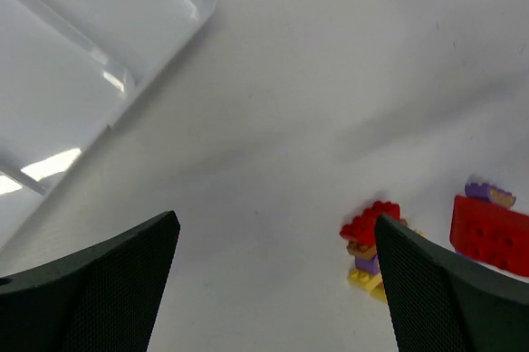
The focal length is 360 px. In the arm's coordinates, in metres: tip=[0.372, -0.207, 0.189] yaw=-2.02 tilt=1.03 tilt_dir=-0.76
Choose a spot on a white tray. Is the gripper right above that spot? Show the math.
White tray: at (91, 30)
Going straight down, the gripper lands at: (190, 209)
Offset right in the image ≈ -0.082 m
Offset up in the image ≈ 0.138 m
Image right, in the arm's axes = (cos(yaw), sin(yaw)) = (cos(-2.02), sin(-2.02)) = (-0.434, -0.901)
Image up, in the arm's axes = (-sin(yaw), cos(yaw)) = (0.901, -0.434)
Move = offset right × image right + offset up × image up = -0.082 × (-0.434, -0.901) + 0.138 × (0.901, -0.434) = (0.160, 0.014) m
New position = tip + move = (0.372, -0.207) + (0.160, 0.014) = (0.532, -0.193) m
Length of the move = √(0.160² + 0.014²) = 0.161 m
Lined up (within 0.02 m)? 0.161 ≥ 0.02, so no
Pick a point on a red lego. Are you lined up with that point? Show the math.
Red lego: at (516, 242)
Going straight down, the gripper lands at: (190, 209)
Offset right in the image ≈ 0.142 m
Offset up in the image ≈ -0.015 m
Image right, in the arm's axes = (cos(yaw), sin(yaw)) = (cos(-2.02), sin(-2.02)) = (-0.434, -0.901)
Image up, in the arm's axes = (-sin(yaw), cos(yaw)) = (0.901, -0.434)
Move = offset right × image right + offset up × image up = 0.142 × (-0.434, -0.901) + (-0.015) × (0.901, -0.434) = (-0.075, -0.121) m
New position = tip + move = (0.372, -0.207) + (-0.075, -0.121) = (0.297, -0.328) m
Length of the move = √((-0.075)² + (-0.121)²) = 0.142 m
Lined up (within 0.02 m)? 0.142 ≥ 0.02, so no
